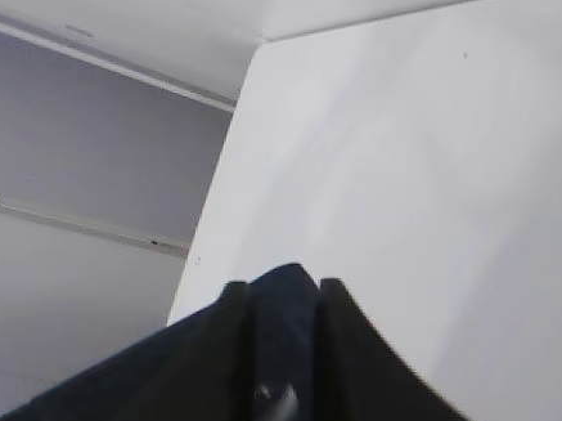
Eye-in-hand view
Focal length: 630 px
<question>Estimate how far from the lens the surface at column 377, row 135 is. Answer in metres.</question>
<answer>Around 0.435 metres</answer>
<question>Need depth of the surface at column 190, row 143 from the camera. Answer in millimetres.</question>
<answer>Around 1085 millimetres</answer>
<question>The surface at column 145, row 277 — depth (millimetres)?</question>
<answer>Around 1082 millimetres</answer>
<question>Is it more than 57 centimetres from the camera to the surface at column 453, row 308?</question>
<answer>No</answer>
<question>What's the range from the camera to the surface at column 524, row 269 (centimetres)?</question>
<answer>Around 28.9 centimetres</answer>
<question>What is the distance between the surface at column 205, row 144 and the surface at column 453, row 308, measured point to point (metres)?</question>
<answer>Around 0.818 metres</answer>
